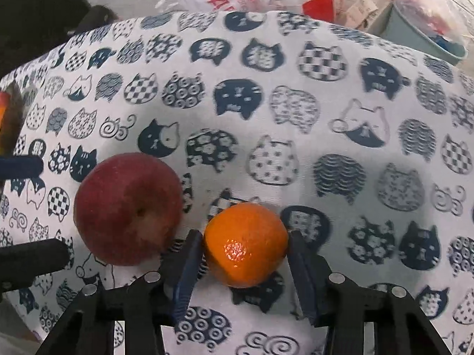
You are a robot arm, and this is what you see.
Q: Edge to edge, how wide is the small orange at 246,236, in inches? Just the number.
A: 1.7
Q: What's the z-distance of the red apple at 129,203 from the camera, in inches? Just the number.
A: 3.9
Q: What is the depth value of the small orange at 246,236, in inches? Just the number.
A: 3.9
